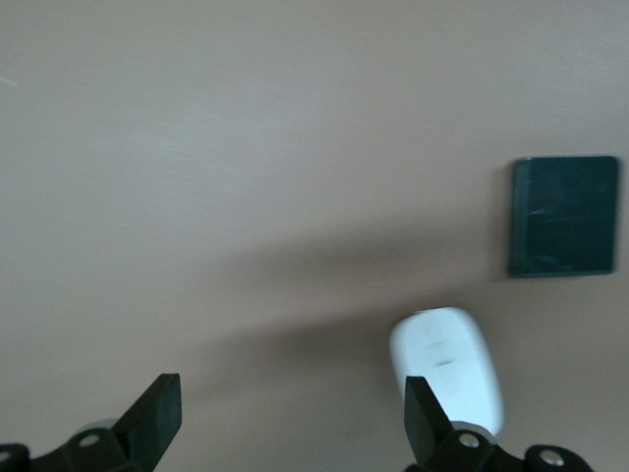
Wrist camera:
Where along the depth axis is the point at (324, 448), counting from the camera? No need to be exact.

0.29 m

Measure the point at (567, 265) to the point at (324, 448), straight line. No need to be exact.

0.22 m

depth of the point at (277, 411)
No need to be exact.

0.28 m

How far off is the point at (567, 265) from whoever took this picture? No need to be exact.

0.26 m

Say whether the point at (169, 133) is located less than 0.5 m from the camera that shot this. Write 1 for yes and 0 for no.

1

